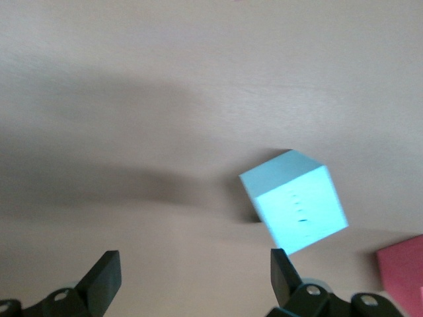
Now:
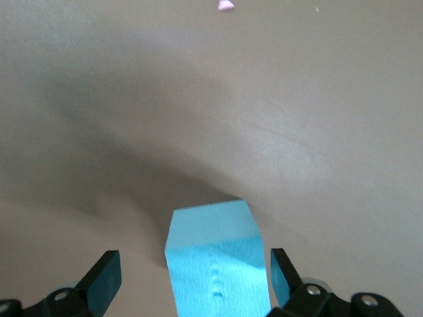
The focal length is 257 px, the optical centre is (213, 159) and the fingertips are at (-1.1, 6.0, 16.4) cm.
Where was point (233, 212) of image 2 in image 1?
[290, 160]
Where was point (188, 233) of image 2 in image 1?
[263, 183]
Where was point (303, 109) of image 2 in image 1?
[320, 60]
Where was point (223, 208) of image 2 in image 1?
[279, 160]
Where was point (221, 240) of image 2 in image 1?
[293, 179]
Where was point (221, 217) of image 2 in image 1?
[282, 166]
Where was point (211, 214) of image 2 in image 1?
[273, 166]
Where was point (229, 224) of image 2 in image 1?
[291, 167]
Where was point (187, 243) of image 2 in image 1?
[268, 188]
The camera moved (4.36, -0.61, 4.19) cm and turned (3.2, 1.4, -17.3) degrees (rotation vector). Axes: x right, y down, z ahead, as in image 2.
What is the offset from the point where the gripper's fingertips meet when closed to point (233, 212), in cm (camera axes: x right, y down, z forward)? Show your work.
In image 1: (290, 160)
Lens distortion: small
Corrected for the turn = (290, 160) rotated by (-3.2, -1.4, 17.3) degrees = (278, 196)
Parallax in x = 278 - 233 = 45 px
Pixels from centre = 278 - 213 = 65 px
Depth = (focal length × move right - pixels from centre × move ahead) / parallax = (257 × 4.36 - 65 × 4.19) / 45 = (1120.52 - 272.35) / 45 = 848.17 / 45 = 18.8 cm
Right of the camera = (x - centre x) × depth / focal length = (233 - 213) × 18.8 / 257 = 1.5 cm
Down from the camera = (y - centre y) × depth / focal length = (212 - 159) × 18.8 / 257 = 3.9 cm
From the fingertips = (right, down, depth) - fingertips = (1.5, 3.9, 18.8) - (-1.1, 6.0, 16.4) = (2.6, -2.1, 2.4) cm
Would closing now pinch that exact spot? no
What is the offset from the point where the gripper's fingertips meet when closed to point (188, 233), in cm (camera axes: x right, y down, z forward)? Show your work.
In image 1: (263, 183)
Lens distortion: small
Corrected for the turn = (263, 183) rotated by (-3.2, -1.4, 17.3) degrees = (245, 210)
Parallax in x = 245 - 188 = 57 px
Pixels from centre = 245 - 213 = 32 px
Depth = (focal length × move right - pixels from centre × move ahead) / parallax = (257 × 4.36 - 32 × 4.19) / 57 = (1120.52 - 134.08) / 57 = 986.44 / 57 = 17.3 cm
Right of the camera = (x - centre x) × depth / focal length = (188 - 213) × 17.3 / 257 = -1.7 cm
Down from the camera = (y - centre y) × depth / focal length = (233 - 159) × 17.3 / 257 = 5.0 cm
From the fingertips = (right, down, depth) - fingertips = (-1.7, 5.0, 17.3) - (-1.1, 6.0, 16.4) = (-0.6, -1.0, 0.9) cm
Would closing now pinch that exact spot? maybe
